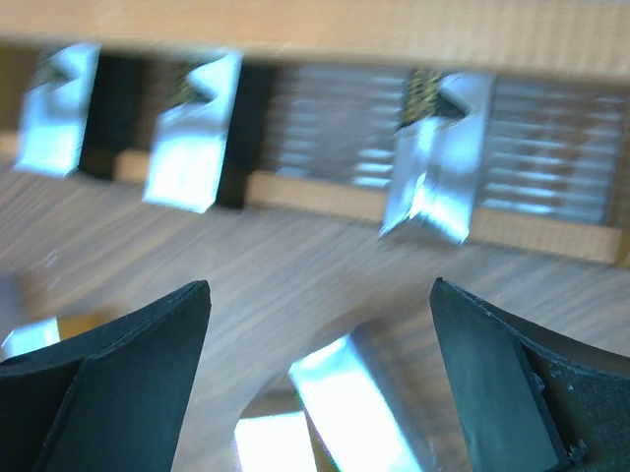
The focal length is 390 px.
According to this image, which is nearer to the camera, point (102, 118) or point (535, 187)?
point (535, 187)

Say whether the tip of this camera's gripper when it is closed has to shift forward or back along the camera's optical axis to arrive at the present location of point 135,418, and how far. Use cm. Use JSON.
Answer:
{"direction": "back", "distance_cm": 5.7}

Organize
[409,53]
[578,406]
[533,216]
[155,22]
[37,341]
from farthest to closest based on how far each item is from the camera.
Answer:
[37,341]
[533,216]
[155,22]
[409,53]
[578,406]

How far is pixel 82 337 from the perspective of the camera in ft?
0.298

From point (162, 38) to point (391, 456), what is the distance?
0.240 m

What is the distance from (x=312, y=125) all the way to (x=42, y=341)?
10.26 inches

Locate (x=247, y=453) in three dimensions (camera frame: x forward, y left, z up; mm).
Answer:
(248, 49, -137)

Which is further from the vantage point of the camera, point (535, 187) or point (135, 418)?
point (535, 187)

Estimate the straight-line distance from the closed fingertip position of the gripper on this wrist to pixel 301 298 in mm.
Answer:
136

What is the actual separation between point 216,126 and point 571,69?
0.607 feet

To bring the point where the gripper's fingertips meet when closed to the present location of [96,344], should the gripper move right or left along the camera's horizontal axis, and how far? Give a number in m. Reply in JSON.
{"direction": "left", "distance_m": 0.049}

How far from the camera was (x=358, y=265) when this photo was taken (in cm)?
27.4

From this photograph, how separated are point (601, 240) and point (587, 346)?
0.539 feet

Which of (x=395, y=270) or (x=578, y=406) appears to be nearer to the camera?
(x=578, y=406)

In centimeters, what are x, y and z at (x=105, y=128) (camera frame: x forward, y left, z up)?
(27.7, 15.7, 8.2)

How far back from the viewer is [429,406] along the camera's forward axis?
10.20 inches

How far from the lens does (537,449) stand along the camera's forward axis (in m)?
0.076

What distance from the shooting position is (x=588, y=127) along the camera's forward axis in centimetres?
23.5

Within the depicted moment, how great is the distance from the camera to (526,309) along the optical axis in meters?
0.246

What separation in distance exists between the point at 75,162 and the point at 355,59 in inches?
8.93

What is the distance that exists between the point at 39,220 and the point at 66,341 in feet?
1.069

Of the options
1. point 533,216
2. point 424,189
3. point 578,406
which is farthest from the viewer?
point 533,216

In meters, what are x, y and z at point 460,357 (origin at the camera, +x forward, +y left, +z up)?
(0.118, -0.042, -0.035)

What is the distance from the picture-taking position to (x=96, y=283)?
12.91 inches

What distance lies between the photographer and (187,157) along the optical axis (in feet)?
0.773

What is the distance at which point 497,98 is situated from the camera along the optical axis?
249mm

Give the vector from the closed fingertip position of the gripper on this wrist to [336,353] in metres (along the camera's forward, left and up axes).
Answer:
(0.088, -0.010, -0.051)
